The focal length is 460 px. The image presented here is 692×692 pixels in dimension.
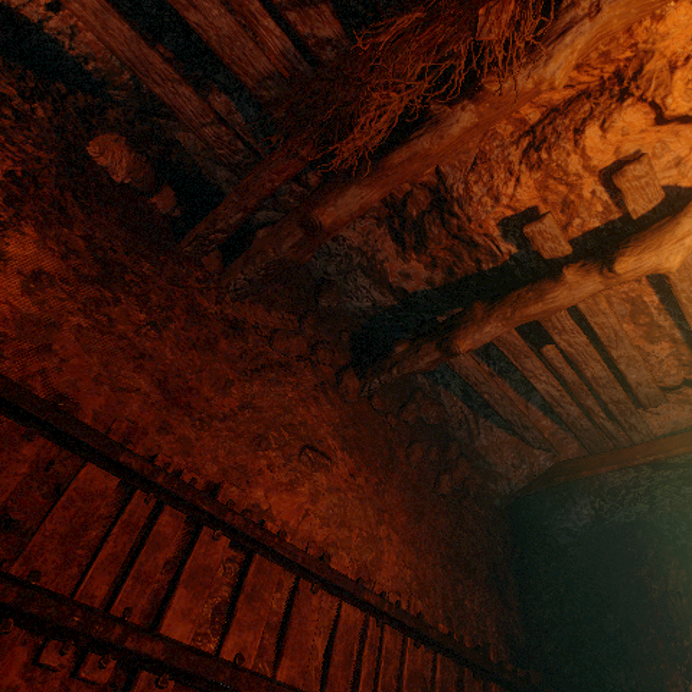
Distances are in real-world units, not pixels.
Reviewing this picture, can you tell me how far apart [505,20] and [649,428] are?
4.48m

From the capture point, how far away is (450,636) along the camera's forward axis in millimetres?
4060

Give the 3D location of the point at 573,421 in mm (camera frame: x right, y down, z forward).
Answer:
(2527, 833, 4951)

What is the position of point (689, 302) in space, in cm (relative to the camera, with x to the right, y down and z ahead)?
(287, -37, 359)

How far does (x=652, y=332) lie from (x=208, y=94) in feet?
14.8

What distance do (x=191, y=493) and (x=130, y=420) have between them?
0.58 metres

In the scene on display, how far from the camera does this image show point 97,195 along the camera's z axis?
335cm

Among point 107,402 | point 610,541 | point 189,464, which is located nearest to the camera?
point 107,402

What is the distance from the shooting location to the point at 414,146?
9.04 feet

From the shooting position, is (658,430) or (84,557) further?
(658,430)

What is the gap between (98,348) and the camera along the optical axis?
9.41 ft

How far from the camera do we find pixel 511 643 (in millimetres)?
4933

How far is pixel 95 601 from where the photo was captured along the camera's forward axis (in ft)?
7.89

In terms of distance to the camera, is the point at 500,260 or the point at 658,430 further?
the point at 658,430

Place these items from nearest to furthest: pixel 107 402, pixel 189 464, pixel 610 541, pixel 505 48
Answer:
pixel 505 48
pixel 107 402
pixel 189 464
pixel 610 541

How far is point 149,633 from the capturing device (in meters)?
2.50

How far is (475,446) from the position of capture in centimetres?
565

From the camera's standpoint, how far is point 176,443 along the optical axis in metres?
3.16

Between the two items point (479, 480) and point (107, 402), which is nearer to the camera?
point (107, 402)

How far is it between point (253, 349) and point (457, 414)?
2828 mm

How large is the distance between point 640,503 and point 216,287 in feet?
22.2

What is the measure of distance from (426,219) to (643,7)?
2.08m

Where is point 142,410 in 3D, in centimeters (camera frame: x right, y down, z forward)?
(-124, 39, 300)
